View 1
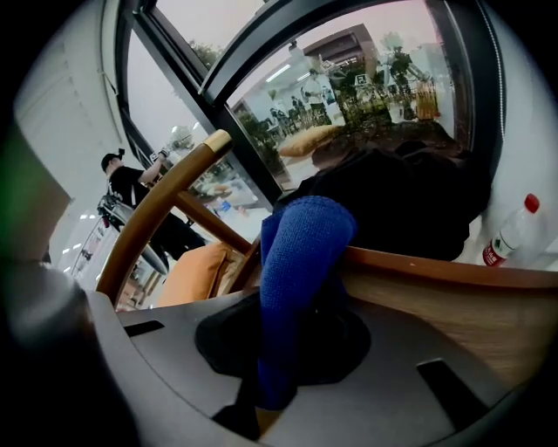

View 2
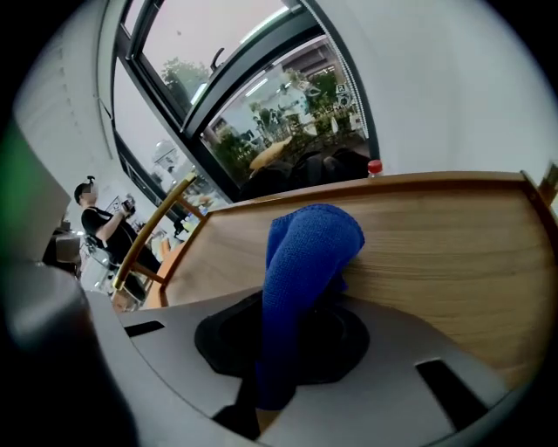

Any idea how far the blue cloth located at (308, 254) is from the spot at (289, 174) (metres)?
0.420 meters
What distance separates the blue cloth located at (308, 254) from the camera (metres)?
0.067 meters
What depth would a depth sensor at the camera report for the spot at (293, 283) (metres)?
0.065 meters
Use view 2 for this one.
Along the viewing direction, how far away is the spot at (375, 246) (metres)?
0.092 meters
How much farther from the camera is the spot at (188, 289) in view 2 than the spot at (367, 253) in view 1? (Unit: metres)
0.127 meters
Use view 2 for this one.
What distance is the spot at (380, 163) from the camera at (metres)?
0.230 meters
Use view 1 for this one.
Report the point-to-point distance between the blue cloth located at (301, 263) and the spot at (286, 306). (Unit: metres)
0.026 meters
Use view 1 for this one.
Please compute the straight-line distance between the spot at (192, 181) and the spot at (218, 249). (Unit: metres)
0.437 meters
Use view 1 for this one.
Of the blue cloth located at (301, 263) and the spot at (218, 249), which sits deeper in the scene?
the spot at (218, 249)
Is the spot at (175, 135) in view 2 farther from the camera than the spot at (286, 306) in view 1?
yep
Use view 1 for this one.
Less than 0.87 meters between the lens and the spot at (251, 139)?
yep
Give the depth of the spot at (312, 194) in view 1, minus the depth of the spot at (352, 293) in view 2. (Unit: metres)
0.167 meters
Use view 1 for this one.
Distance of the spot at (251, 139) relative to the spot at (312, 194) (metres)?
0.532 meters
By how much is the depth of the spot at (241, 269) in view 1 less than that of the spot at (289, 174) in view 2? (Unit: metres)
0.295 meters
